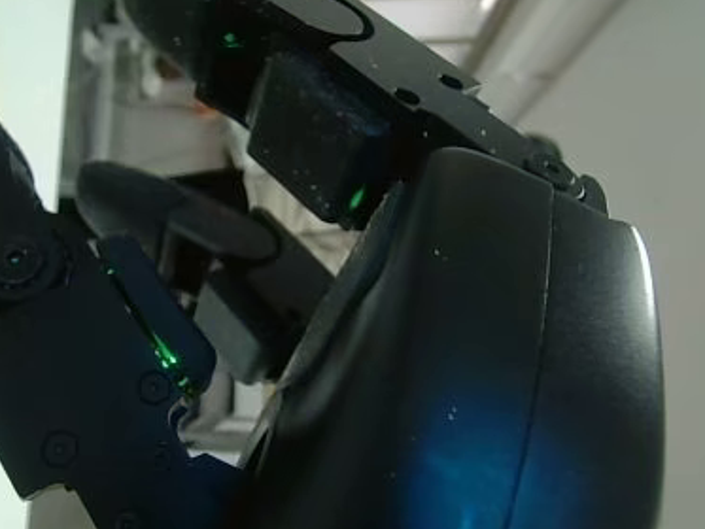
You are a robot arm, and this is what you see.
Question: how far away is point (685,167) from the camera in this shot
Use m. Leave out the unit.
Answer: 3.000

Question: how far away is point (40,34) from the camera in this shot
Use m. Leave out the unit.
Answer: 0.524

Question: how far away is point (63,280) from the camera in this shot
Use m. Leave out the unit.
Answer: 0.071

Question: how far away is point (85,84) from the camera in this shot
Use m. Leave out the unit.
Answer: 2.526

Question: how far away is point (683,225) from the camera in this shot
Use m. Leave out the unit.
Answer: 2.948

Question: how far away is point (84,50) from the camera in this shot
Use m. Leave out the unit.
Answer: 2.518

